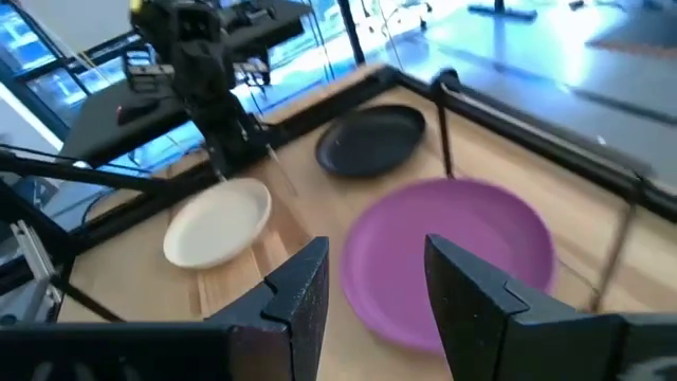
1. I'm trying to tell which is farther from the camera, the surface at (125, 288) or the surface at (184, 148).
1. the surface at (125, 288)
2. the surface at (184, 148)
2. the surface at (184, 148)
2. is the surface at (519, 94) behind the surface at (221, 47) depth-wise
1. No
2. Yes
2. Yes
3. Which is the more distant of the surface at (326, 175) and the surface at (91, 157)?
1. the surface at (326, 175)
2. the surface at (91, 157)
2. the surface at (91, 157)
4. The surface at (508, 88) is how far from the camera?
1. 2.11 m
2. 1.22 m
1. 2.11 m
